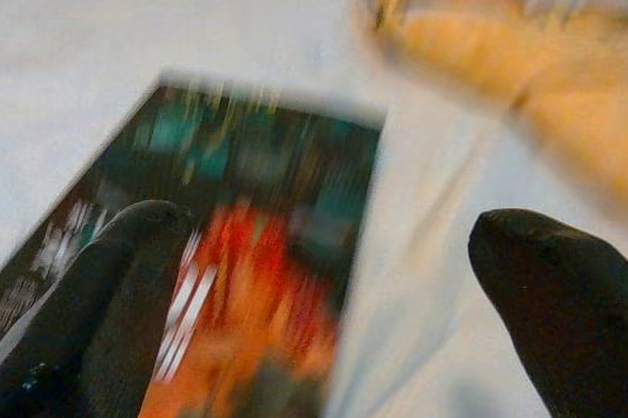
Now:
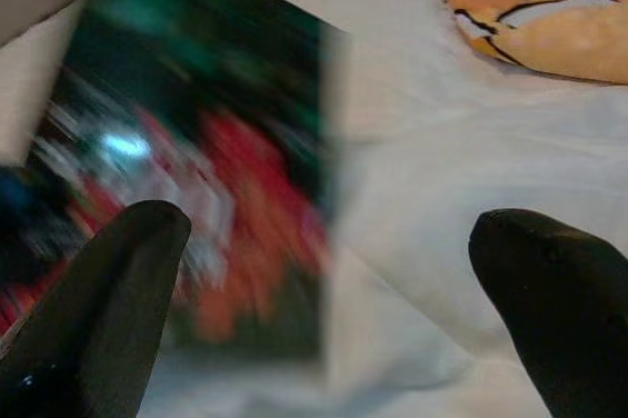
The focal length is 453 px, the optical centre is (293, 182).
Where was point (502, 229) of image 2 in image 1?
on the gripper
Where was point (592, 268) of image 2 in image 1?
on the gripper
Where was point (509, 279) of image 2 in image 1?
on the gripper
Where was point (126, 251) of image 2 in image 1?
on the gripper
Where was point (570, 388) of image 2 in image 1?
on the gripper
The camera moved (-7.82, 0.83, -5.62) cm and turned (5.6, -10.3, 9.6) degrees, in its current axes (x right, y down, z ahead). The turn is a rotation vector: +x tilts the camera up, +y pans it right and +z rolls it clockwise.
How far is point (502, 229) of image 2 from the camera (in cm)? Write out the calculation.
Match in image 1: it moves with the camera, so can't triangulate
Estimated depth ≈ 9.1 cm
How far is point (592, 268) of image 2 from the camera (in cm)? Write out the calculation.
Match in image 1: it moves with the camera, so can't triangulate
Estimated depth ≈ 6.9 cm
